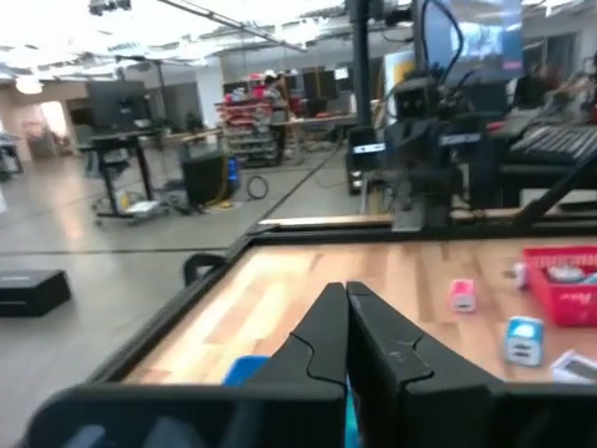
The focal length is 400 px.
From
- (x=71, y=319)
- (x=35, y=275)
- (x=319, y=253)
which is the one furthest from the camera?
(x=35, y=275)

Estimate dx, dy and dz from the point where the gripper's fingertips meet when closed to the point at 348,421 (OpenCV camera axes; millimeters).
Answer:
(23, 119, 171)

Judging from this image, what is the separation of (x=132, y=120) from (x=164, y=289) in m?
1.813

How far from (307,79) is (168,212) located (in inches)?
92.38

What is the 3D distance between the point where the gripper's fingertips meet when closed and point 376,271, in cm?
53.9

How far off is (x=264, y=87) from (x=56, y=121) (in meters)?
2.599

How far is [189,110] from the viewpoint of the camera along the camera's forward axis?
5.064 meters

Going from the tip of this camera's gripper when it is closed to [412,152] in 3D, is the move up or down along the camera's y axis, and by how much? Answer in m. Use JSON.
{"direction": "up", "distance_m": 0.111}

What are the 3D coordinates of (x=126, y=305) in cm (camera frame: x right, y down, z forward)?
(-105.2, 49.8, 247.5)

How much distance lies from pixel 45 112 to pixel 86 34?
42.64 inches

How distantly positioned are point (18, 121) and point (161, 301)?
154.80 inches

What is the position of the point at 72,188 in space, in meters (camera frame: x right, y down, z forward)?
(-3.019, -0.475, 5.435)

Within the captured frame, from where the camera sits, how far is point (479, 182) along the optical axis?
0.975 meters

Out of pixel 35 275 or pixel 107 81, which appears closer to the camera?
pixel 35 275

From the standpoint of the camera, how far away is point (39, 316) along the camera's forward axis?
2481 millimetres

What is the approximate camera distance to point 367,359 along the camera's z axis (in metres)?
0.076

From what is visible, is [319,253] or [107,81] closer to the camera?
[319,253]

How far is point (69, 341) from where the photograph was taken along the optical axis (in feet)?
7.085

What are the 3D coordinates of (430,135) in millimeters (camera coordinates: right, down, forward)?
(173, -116, 522)

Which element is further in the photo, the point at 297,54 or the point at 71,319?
the point at 297,54

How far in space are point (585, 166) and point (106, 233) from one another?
13.587 ft

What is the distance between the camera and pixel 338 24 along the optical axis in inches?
191.08

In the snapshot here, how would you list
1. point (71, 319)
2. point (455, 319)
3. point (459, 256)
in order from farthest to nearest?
point (71, 319), point (459, 256), point (455, 319)

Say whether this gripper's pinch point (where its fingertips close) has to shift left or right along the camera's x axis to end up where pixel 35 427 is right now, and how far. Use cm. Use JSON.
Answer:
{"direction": "left", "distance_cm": 3.6}

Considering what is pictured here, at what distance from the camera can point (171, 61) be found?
16.038ft

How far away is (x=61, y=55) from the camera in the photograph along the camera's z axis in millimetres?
4780

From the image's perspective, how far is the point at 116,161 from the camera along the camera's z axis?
176.44 inches
